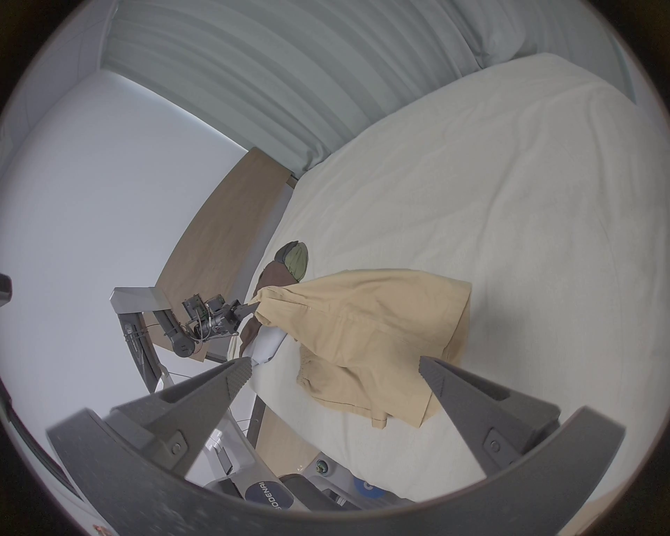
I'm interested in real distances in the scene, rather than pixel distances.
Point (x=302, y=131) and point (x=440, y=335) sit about 1.421m from each other.
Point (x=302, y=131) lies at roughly 1.082m from the camera.
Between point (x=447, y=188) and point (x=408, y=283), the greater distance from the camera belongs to point (x=447, y=188).
